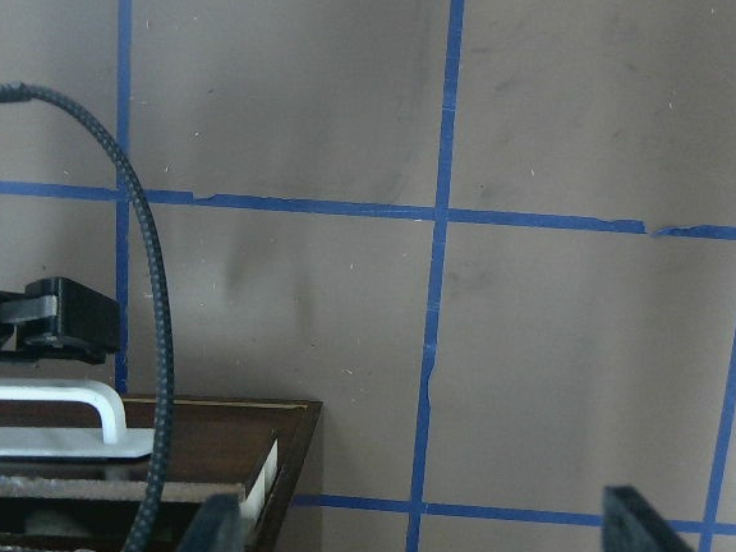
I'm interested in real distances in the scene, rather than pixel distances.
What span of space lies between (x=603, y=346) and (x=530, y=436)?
0.298 ft

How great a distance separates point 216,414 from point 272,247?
0.434 ft

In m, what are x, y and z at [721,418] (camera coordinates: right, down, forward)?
(0.278, 0.112, 0.462)

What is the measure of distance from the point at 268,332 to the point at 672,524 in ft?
1.188

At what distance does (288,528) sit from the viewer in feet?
1.592

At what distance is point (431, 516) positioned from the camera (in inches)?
18.99

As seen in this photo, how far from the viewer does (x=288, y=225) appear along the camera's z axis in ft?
1.491

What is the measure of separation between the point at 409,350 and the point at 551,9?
271 millimetres

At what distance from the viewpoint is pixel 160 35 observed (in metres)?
0.439

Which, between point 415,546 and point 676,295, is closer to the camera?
point 676,295

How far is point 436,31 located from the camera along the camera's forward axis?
43.1 centimetres

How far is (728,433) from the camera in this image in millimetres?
464

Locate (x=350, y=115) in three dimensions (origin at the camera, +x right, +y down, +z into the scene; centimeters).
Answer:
(-1.3, -11.9, 44.2)

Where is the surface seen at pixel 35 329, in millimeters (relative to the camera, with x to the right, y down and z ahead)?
(-158, 25, 283)

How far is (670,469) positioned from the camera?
1.541ft

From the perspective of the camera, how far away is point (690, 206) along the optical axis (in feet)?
1.449

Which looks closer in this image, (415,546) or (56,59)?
(56,59)

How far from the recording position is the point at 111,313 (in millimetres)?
322

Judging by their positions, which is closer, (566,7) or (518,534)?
(566,7)

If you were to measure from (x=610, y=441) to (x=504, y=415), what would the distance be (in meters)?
0.087

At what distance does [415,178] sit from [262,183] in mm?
116
